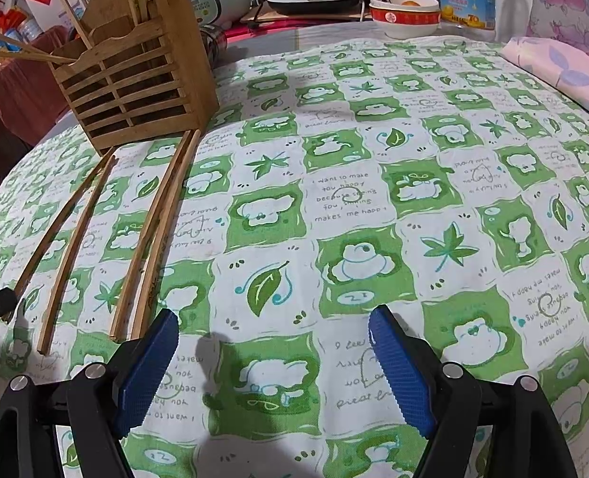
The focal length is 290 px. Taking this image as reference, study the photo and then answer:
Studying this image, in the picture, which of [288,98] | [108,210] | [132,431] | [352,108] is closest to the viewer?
[132,431]

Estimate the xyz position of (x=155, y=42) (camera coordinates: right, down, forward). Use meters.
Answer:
(-0.107, -0.157, 0.174)

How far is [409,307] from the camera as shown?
117 millimetres

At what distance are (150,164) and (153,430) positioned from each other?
0.20 m

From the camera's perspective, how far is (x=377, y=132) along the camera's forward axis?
19.6cm

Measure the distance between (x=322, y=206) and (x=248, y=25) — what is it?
63.9 cm

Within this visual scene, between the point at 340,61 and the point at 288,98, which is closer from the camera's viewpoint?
the point at 288,98

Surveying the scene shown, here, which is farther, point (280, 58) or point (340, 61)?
point (280, 58)

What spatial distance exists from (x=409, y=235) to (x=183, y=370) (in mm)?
126

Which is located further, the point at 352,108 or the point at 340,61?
the point at 340,61

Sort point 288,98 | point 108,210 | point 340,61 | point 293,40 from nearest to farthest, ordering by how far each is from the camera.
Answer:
point 108,210, point 288,98, point 340,61, point 293,40

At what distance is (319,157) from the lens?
0.19 metres

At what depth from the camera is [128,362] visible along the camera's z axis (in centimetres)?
7.3

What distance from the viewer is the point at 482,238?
0.427ft

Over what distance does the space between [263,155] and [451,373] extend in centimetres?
17.7

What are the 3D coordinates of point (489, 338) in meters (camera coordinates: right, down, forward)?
(0.084, 0.042, 0.100)

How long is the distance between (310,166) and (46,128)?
71.78 inches

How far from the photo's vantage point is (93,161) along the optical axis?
259 millimetres

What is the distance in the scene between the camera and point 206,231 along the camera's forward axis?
0.17 meters

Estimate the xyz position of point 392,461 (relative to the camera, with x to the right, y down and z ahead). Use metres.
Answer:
(0.037, 0.081, 0.079)

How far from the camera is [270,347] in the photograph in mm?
118

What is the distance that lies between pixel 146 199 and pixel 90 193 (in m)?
0.08

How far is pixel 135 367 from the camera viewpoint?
2.85 inches
